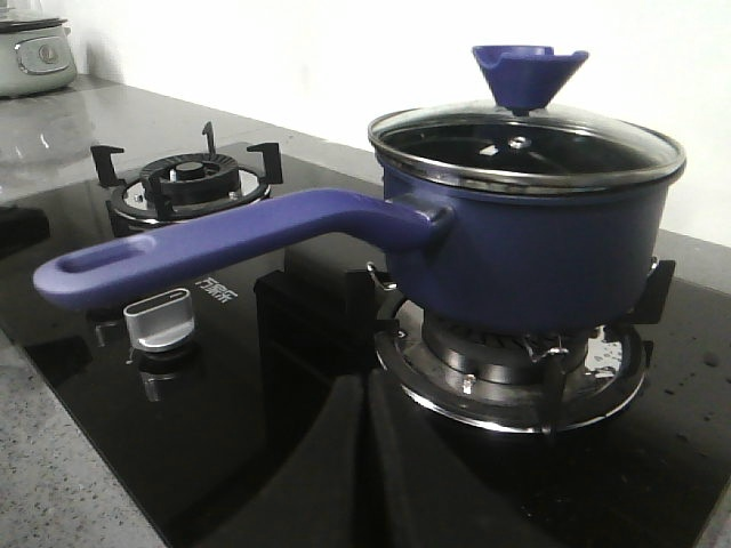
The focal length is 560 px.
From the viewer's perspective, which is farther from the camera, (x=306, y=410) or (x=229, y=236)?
(x=306, y=410)

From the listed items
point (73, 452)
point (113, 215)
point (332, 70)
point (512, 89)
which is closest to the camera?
point (512, 89)

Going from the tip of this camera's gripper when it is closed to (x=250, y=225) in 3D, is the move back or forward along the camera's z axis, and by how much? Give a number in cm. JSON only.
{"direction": "forward", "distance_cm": 9.4}

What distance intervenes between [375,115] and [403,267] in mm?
520

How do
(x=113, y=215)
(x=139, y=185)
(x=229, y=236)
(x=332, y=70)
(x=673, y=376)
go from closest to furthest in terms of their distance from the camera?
1. (x=229, y=236)
2. (x=673, y=376)
3. (x=113, y=215)
4. (x=139, y=185)
5. (x=332, y=70)

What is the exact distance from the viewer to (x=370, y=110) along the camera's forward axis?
78.9 cm

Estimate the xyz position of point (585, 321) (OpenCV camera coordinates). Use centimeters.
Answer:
(11.0, 3.0, 28.7)

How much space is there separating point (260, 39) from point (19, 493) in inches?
30.45

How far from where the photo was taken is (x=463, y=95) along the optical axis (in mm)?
676

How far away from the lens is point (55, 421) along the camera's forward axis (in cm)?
34.3

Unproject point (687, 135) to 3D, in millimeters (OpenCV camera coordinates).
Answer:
(295, -118, 526)

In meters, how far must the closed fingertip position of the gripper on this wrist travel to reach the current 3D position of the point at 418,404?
0.235

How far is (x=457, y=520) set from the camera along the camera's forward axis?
6.6cm

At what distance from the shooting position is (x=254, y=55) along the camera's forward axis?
0.933 meters

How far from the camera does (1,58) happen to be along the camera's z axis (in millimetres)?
1159

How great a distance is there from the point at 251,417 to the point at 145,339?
3.90 inches

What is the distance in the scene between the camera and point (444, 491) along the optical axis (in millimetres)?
72

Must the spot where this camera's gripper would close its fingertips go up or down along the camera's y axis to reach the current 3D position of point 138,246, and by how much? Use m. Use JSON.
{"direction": "up", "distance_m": 0.037}

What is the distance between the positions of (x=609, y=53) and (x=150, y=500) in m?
0.540

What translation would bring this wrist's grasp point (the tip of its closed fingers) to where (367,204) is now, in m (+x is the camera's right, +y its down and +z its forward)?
(-0.002, -0.057, 0.126)

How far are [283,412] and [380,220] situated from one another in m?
0.155

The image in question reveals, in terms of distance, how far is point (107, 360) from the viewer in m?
0.392

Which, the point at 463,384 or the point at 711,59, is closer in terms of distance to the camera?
the point at 463,384

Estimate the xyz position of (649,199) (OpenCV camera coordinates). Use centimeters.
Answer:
(13.4, -3.0, 27.0)

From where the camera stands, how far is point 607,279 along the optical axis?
280 millimetres

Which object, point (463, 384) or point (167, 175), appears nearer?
point (463, 384)

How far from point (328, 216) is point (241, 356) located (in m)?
0.197
